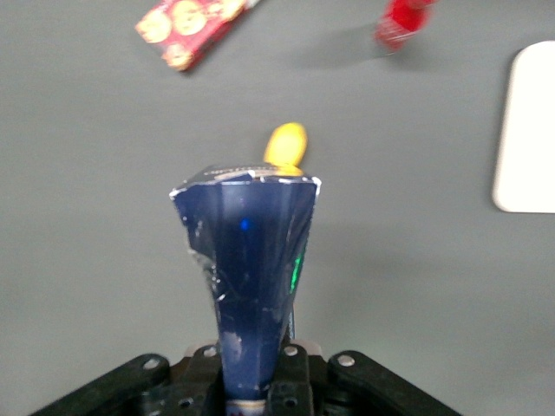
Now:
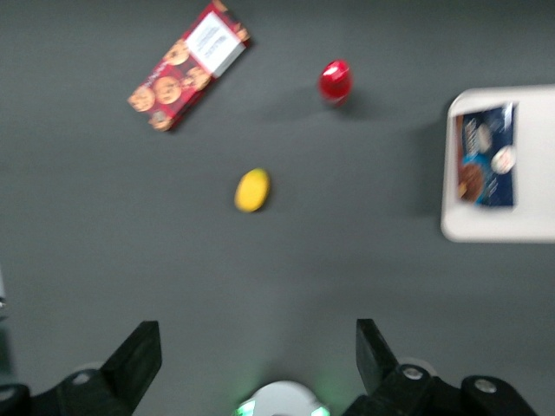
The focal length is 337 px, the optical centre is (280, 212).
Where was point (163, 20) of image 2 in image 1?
out of view
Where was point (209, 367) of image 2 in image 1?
hidden
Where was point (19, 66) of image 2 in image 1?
out of view
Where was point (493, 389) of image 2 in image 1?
on the gripper
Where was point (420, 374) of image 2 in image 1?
on the gripper
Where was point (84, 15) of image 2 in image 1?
out of view
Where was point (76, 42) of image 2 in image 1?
out of view
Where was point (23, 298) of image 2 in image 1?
out of view
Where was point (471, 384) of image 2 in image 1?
on the gripper
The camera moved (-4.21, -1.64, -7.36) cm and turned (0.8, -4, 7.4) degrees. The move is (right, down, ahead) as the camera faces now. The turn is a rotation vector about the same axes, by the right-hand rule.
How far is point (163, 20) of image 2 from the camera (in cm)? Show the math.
Match in image 1: out of view, so can't triangulate
Depth ≈ 58.2 cm
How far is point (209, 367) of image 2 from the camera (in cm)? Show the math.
Match in image 1: hidden, so can't triangulate
Depth ≈ 70.5 cm
